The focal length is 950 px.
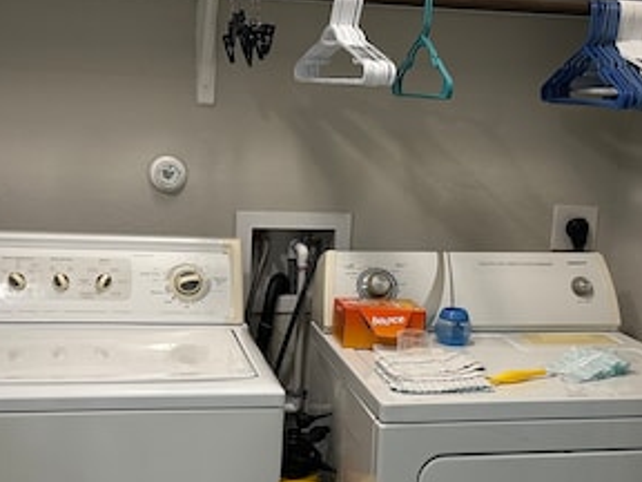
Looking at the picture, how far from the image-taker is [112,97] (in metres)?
2.27

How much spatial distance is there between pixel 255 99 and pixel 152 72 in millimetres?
254

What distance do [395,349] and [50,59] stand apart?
105cm

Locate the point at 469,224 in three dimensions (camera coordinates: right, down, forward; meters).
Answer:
(0.39, -0.04, 2.50)

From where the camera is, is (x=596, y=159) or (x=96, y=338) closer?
(x=96, y=338)

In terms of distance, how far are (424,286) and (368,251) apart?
220 mm

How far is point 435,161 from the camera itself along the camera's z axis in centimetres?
246

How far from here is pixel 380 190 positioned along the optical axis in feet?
8.01

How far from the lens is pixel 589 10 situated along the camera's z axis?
2.32 meters

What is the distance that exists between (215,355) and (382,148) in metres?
0.79

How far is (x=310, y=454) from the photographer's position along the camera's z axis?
2.19 metres

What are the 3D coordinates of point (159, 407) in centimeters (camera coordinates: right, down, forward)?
(-28, 29, 165)

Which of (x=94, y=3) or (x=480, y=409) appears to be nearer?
(x=480, y=409)

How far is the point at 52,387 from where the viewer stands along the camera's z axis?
164 centimetres

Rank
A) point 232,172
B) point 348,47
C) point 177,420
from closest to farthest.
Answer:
point 177,420 → point 348,47 → point 232,172

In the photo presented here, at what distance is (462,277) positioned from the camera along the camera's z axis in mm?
2254

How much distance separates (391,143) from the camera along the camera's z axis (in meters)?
2.43

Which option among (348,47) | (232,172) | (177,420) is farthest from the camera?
(232,172)

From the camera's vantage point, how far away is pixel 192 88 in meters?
2.30

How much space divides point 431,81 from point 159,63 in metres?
0.69

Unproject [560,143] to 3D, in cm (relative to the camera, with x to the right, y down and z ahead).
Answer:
(64, -26, 251)

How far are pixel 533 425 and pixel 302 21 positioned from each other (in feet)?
3.74

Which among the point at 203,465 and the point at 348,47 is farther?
the point at 348,47
